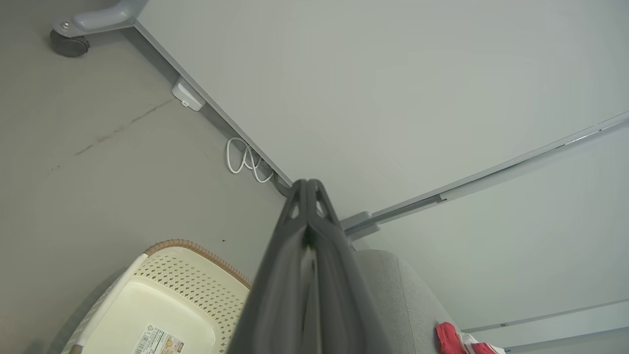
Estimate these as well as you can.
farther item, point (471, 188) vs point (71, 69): point (471, 188)
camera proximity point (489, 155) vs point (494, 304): point (489, 155)
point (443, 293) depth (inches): 47
